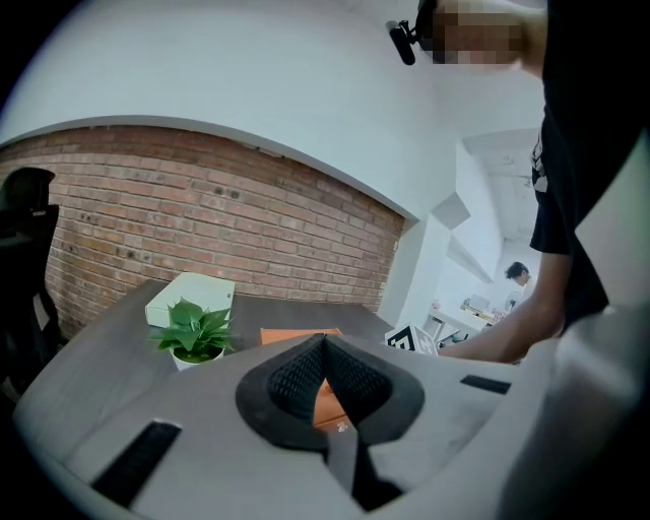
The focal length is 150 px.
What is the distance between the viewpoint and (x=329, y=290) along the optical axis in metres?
0.925

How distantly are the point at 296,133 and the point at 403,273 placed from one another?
1.060 metres

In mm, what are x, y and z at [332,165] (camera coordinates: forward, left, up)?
(623, -31, 423)

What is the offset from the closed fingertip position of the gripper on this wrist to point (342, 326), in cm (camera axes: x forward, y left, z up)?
(57.3, -7.2, -26.3)

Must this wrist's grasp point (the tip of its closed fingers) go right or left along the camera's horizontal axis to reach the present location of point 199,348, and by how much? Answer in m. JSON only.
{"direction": "left", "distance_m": 0.234}

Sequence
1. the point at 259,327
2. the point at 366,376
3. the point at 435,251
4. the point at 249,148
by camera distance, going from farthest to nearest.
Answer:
1. the point at 435,251
2. the point at 249,148
3. the point at 259,327
4. the point at 366,376

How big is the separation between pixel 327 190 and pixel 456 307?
112.11 inches

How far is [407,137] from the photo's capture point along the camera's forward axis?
0.763 meters

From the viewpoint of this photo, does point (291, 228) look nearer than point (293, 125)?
No

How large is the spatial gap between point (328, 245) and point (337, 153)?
471 mm

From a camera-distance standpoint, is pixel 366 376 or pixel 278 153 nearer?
pixel 366 376

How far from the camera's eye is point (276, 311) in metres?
0.651

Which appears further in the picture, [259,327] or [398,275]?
[398,275]

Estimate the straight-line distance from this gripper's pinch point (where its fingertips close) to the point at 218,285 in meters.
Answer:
0.653

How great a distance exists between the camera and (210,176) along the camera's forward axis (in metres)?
0.537

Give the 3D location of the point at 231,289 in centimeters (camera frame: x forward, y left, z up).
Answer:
(58.1, 39.8, -12.9)

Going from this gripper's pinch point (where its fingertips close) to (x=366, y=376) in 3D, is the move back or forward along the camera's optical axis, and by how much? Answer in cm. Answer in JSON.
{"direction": "back", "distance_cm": 4.8}

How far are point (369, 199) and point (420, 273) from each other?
0.635 meters

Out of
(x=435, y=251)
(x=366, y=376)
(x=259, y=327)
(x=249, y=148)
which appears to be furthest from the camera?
(x=435, y=251)

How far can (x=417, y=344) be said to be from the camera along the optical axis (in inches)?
7.48

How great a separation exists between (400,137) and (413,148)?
13.5 cm

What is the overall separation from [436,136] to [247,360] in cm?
155.6

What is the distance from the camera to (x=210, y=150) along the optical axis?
19.89 inches

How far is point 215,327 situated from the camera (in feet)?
0.821

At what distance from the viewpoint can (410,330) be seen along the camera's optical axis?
21.8 centimetres

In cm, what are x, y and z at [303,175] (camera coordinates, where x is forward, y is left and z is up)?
(71.4, 11.4, 42.6)

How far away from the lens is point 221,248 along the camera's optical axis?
2.047 feet
